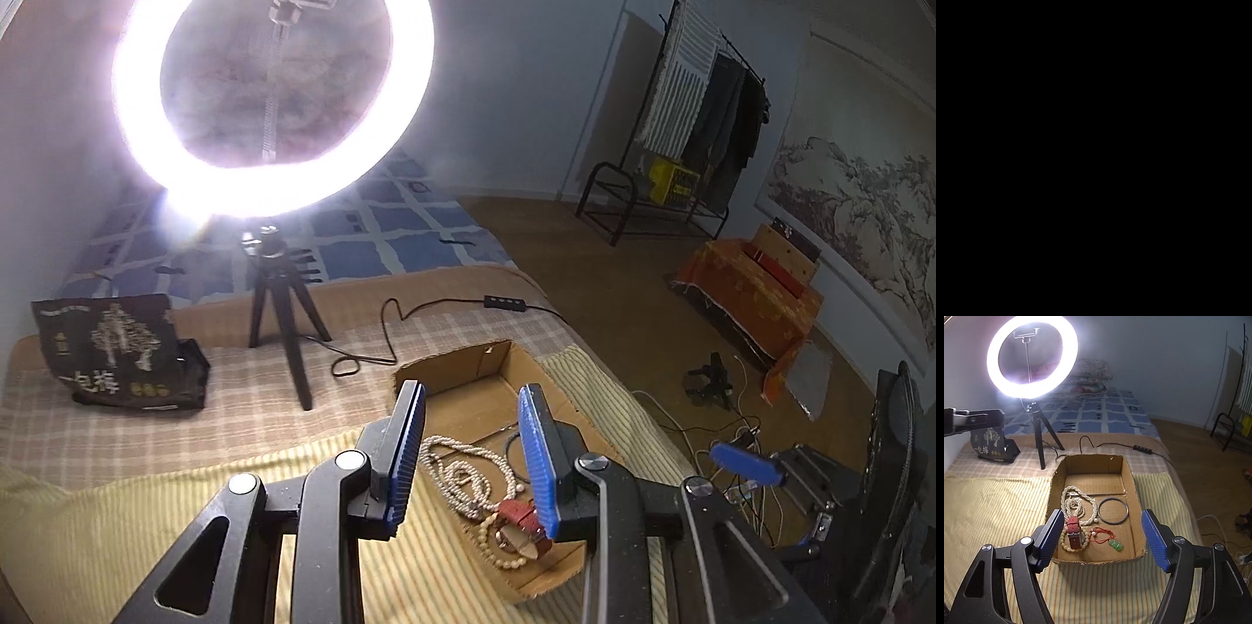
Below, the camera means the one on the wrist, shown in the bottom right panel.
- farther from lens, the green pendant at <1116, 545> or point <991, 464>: point <991, 464>
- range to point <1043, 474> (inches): 16.2
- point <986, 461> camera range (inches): 17.8
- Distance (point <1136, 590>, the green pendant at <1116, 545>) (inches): 4.1
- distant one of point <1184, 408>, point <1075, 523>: point <1184, 408>
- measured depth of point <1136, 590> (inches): 7.6
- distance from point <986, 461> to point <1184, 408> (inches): 77.3
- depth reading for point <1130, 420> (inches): 29.6
